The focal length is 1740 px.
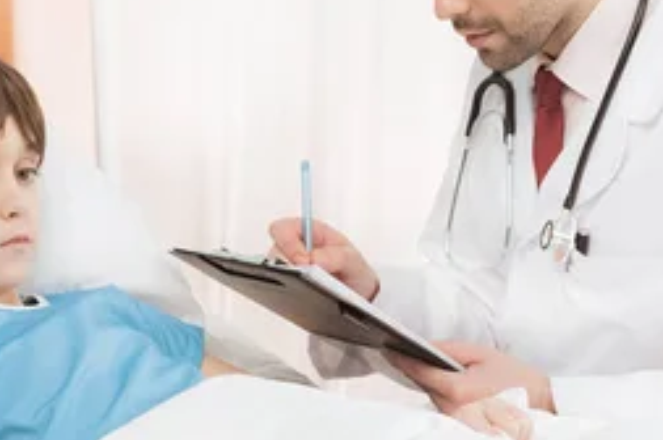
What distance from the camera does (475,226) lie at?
2097 mm

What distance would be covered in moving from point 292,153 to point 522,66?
600 millimetres

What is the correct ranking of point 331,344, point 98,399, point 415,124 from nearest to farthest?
point 98,399 → point 331,344 → point 415,124

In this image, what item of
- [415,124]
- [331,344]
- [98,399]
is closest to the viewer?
[98,399]

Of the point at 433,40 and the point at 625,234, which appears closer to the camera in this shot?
the point at 625,234

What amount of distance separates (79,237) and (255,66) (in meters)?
0.67

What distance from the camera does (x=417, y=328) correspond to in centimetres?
208

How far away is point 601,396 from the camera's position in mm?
1763

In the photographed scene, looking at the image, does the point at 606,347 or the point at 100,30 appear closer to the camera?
the point at 606,347

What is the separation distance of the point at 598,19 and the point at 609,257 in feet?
0.86

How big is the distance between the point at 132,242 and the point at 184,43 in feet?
2.00

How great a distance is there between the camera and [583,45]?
1920 millimetres

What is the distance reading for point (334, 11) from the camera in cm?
248

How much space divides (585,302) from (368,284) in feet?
0.97

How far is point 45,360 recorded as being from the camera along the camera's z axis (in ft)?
5.44

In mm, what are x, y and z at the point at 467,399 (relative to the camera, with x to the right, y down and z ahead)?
(139, 184, 1784)

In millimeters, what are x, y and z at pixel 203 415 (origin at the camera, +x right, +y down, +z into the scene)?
(-117, 177, 1575)

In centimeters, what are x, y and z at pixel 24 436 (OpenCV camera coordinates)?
(-29, 20, 161)

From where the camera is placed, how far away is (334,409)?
1554 mm

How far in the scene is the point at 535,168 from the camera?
1.99 meters

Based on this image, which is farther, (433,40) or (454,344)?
(433,40)

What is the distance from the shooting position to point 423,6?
2.46 m

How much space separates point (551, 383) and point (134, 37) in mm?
980
